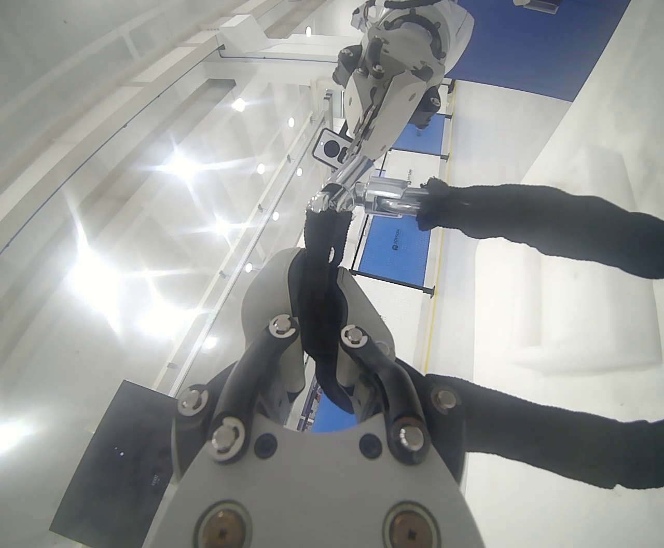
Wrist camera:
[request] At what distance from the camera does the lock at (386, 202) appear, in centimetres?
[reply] 11.3 cm
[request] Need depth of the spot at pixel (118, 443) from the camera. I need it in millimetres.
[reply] 2482 mm
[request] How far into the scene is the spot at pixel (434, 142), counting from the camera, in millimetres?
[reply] 4083 mm
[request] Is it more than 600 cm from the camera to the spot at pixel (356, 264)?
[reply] nope
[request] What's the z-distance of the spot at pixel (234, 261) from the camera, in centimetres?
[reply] 435.1 cm
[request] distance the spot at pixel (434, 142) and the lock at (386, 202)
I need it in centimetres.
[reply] 489.1 cm
